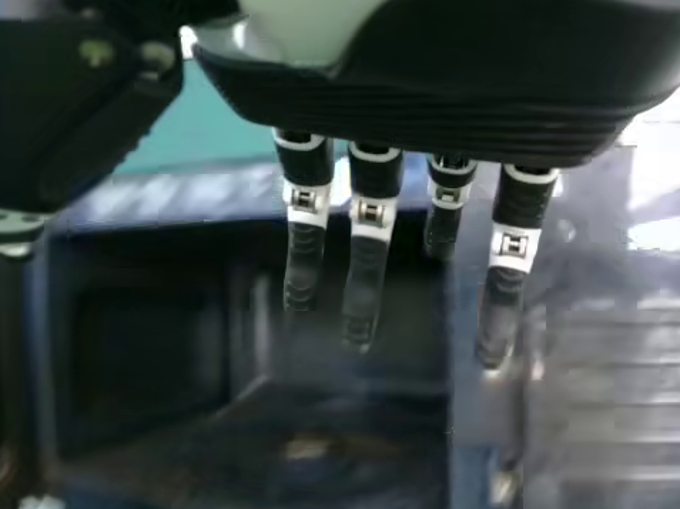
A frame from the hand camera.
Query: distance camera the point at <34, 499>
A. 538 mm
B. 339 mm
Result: B. 339 mm
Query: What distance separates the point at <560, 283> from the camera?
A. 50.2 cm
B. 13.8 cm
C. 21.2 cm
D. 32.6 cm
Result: C. 21.2 cm
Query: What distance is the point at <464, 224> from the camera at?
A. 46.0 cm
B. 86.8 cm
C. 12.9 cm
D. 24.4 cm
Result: D. 24.4 cm
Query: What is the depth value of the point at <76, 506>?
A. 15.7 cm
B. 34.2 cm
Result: B. 34.2 cm
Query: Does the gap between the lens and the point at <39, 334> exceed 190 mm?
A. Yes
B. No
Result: A. Yes
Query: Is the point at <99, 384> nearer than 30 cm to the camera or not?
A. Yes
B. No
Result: B. No
